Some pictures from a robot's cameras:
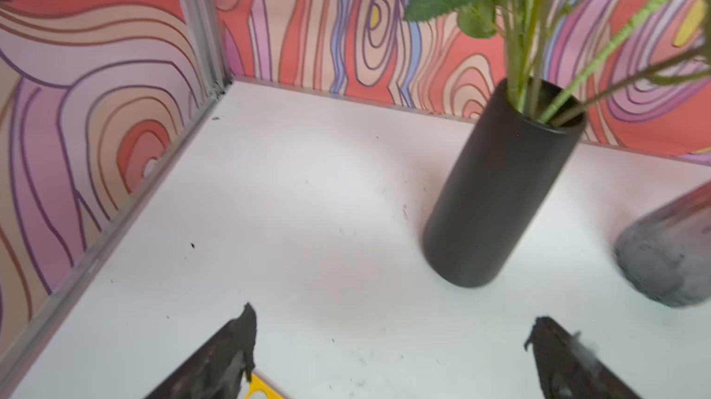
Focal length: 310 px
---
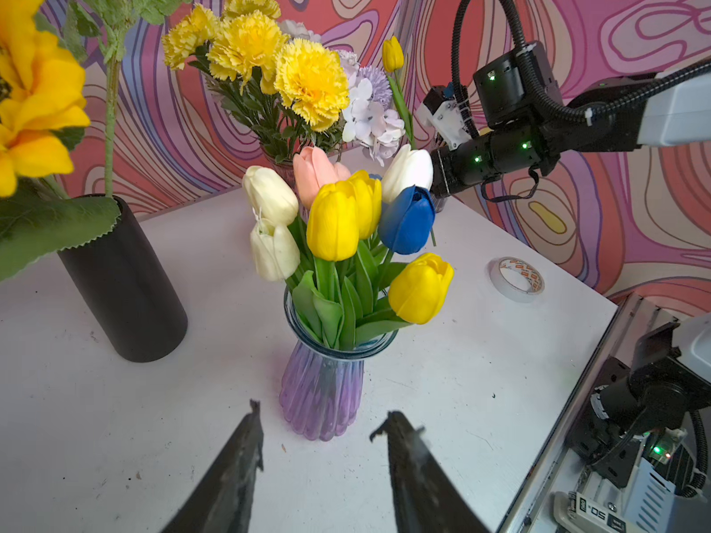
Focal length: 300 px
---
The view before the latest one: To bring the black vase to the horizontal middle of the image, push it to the left.
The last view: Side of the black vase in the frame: left.
